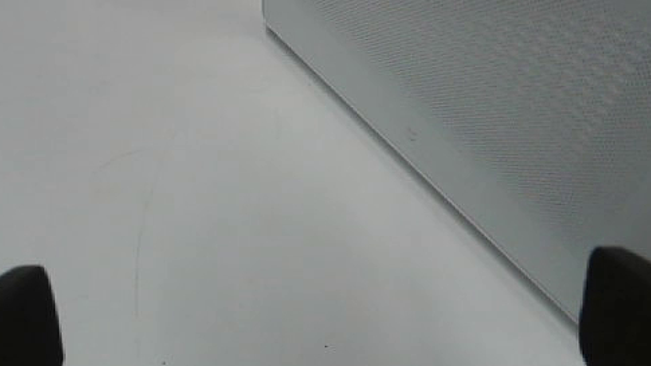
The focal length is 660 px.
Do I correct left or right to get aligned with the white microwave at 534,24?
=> right
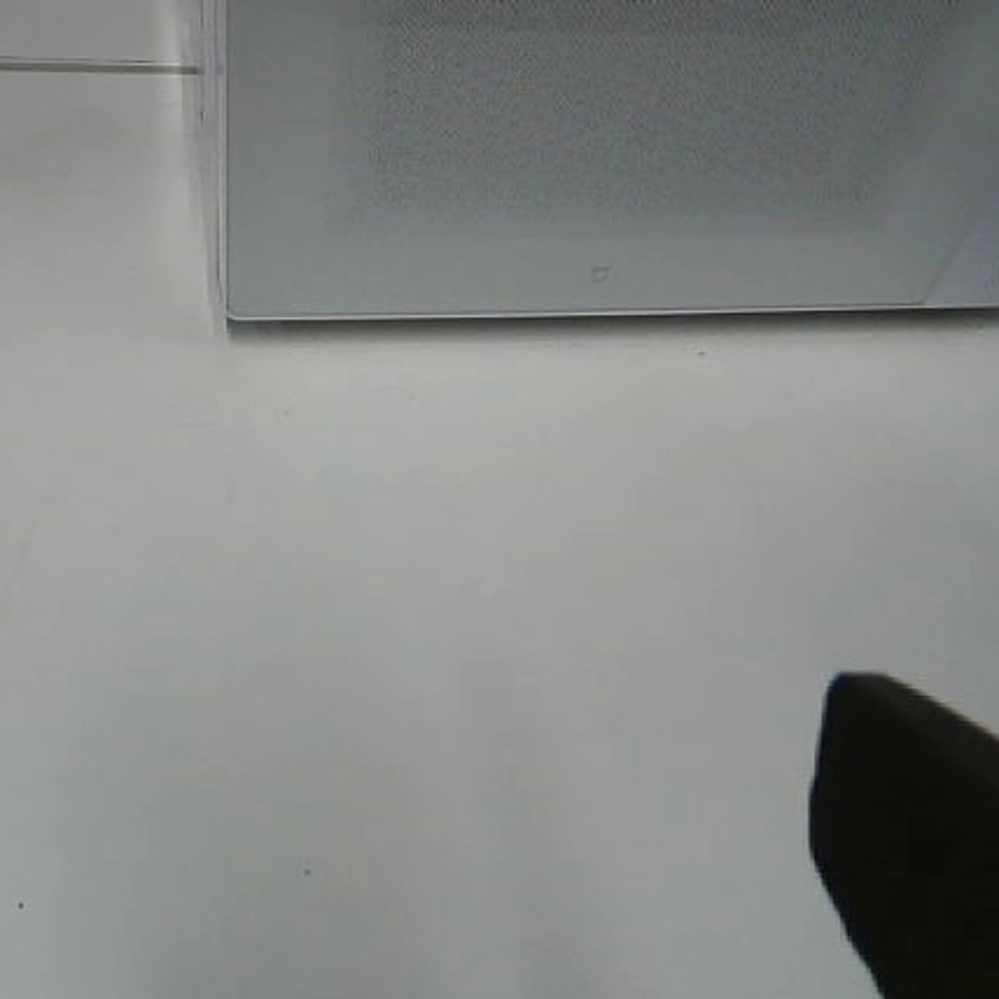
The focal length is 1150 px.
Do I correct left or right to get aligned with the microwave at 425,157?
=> right
